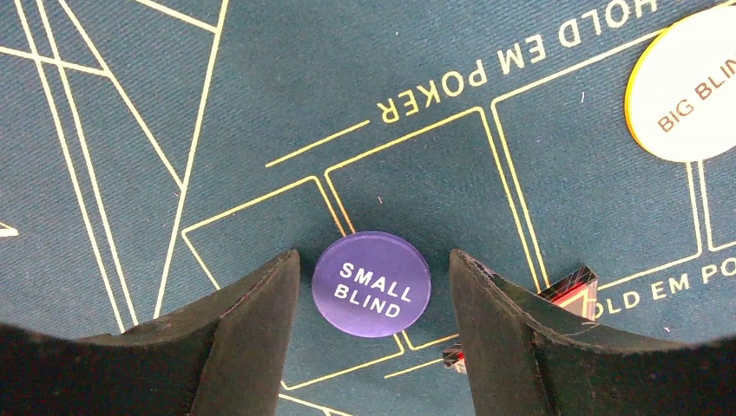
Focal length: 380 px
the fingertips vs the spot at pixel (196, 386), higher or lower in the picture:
higher
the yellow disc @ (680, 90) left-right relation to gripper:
right
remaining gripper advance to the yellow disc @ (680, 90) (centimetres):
3
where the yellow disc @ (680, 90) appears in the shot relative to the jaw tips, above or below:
above
